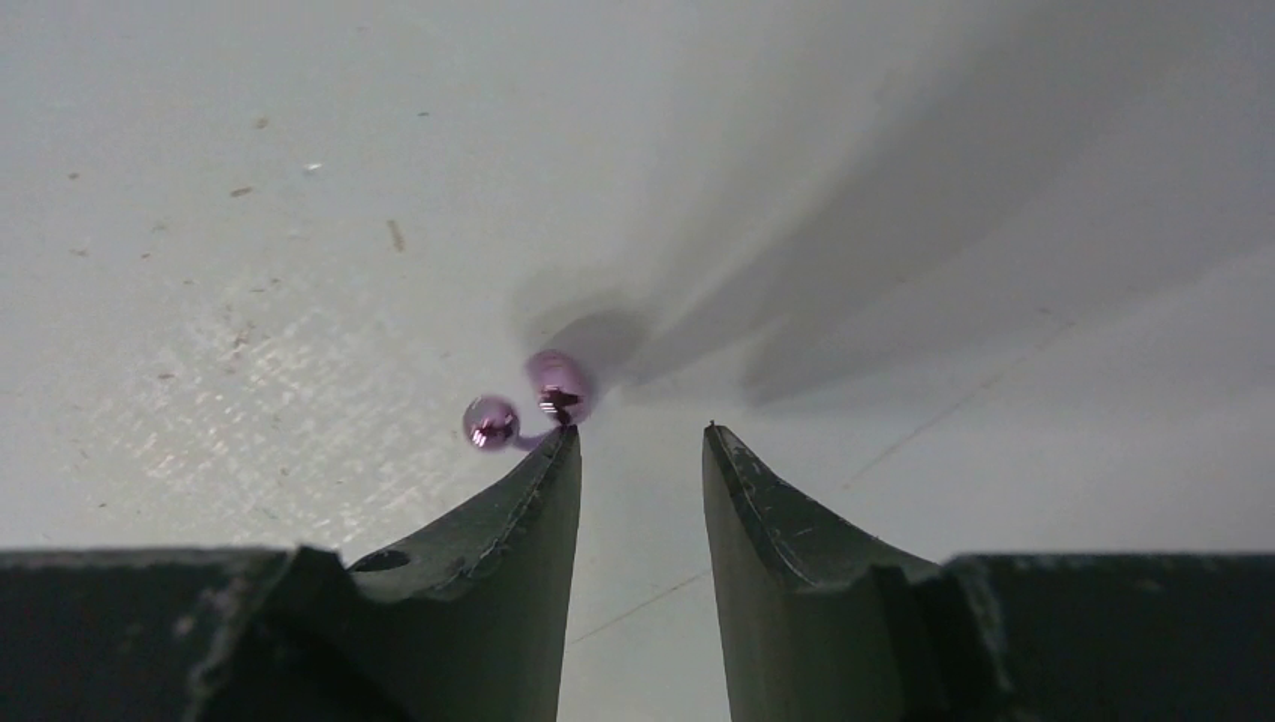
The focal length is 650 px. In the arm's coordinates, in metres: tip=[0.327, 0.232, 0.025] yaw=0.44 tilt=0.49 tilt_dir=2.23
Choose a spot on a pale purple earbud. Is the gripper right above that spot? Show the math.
Pale purple earbud: pixel (557, 385)
Where the gripper would land: (646, 413)
Gap right in the picture ~ -0.022 m
Gap up in the picture ~ 0.007 m
Picture right, in the arm's axes = (cos(yaw), sin(yaw)) = (cos(0.44), sin(0.44)) = (0.905, 0.426)
Picture up, in the arm's axes = (-sin(yaw), cos(yaw)) = (-0.426, 0.905)
Move = gap right * picture right + gap up * picture up = -0.022 * (0.905, 0.426) + 0.007 * (-0.426, 0.905) = (-0.023, -0.003) m
New position = tip + move = (0.327, 0.232) + (-0.023, -0.003) = (0.304, 0.229) m
Length of the move = sqrt((-0.023)**2 + (-0.003)**2) = 0.023 m
Lined up (within 0.02 m)? 0.023 >= 0.02, so no
